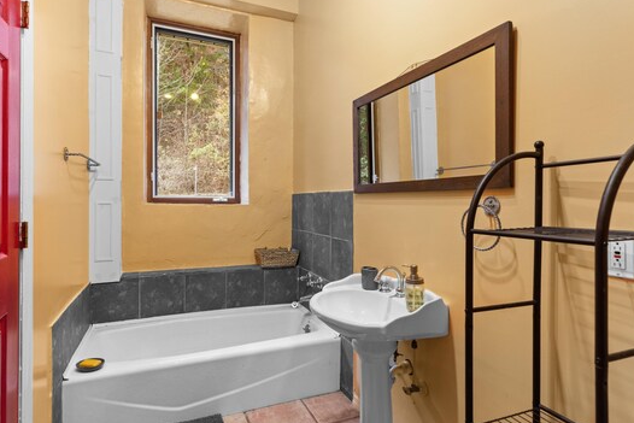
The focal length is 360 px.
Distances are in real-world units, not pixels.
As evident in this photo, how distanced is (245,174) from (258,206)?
0.95 feet

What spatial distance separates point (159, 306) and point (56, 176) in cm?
126

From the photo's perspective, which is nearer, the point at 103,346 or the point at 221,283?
the point at 103,346

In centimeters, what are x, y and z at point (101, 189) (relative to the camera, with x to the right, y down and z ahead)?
(-143, -15, 231)

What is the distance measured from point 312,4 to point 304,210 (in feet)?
4.95

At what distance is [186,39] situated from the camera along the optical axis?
2829 mm

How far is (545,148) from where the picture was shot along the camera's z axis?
111 centimetres

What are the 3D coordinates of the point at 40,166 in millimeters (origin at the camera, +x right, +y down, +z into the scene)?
(-1103, -178, 1371)

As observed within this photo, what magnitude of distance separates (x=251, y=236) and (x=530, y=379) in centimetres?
209

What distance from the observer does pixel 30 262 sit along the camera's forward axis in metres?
1.27

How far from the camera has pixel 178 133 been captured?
279 centimetres

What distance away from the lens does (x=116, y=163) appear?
7.67 feet

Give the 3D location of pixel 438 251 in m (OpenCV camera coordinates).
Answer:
(0.49, 0.16, 1.50)

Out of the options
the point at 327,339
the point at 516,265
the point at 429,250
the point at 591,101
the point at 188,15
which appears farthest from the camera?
the point at 188,15

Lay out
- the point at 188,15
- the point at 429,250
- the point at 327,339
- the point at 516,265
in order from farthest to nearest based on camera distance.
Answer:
1. the point at 188,15
2. the point at 327,339
3. the point at 429,250
4. the point at 516,265

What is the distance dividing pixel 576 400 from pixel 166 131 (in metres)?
2.80

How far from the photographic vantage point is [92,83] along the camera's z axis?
2233mm

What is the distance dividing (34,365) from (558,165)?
1.89 metres

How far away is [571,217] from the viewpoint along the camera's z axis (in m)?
1.05

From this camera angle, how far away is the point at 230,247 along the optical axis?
279 cm

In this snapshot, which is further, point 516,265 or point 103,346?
point 103,346

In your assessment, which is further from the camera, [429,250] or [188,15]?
[188,15]

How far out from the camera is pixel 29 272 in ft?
4.14
